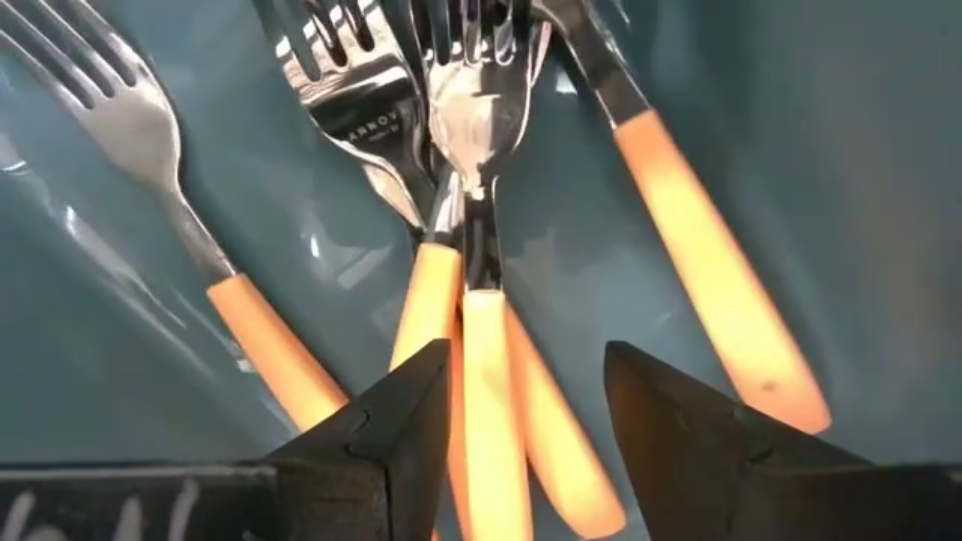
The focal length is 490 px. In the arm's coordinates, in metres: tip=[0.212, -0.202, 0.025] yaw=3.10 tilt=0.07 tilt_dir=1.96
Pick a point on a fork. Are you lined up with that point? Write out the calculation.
Fork: pixel (352, 81)
Going straight down, the gripper lands at: (523, 323)
Error right in the picture ~ -0.039 m
Error up in the picture ~ 0.057 m
Picture right, in the arm's axes = (cos(yaw), sin(yaw)) = (cos(3.10), sin(3.10)) = (-0.999, 0.042)
Picture up, in the arm's axes = (-sin(yaw), cos(yaw)) = (-0.042, -0.999)
Move = error right * picture right + error up * picture up = -0.039 * (-0.999, 0.042) + 0.057 * (-0.042, -0.999) = (0.037, -0.059) m
Goal = tip + move = (0.212, -0.202) + (0.037, -0.059) = (0.249, -0.261) m
Length of the move = sqrt(0.037**2 + (-0.059)**2) = 0.070 m
Lined up (within 0.02 m)? 0.070 >= 0.02, so no
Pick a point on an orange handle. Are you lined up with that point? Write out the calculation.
Orange handle: pixel (767, 367)
Going straight down, the gripper lands at: (523, 323)
Error right in the picture ~ 0.057 m
Error up in the picture ~ -0.006 m
Picture right, in the arm's axes = (cos(yaw), sin(yaw)) = (cos(3.10), sin(3.10)) = (-0.999, 0.042)
Picture up, in the arm's axes = (-sin(yaw), cos(yaw)) = (-0.042, -0.999)
Move = error right * picture right + error up * picture up = 0.057 * (-0.999, 0.042) + (-0.006) * (-0.042, -0.999) = (-0.057, 0.008) m
Goal = tip + move = (0.212, -0.202) + (-0.057, 0.008) = (0.155, -0.194) m
Length of the move = sqrt((-0.057)**2 + 0.008**2) = 0.058 m
Lined up (within 0.02 m)? 0.058 >= 0.02, so no
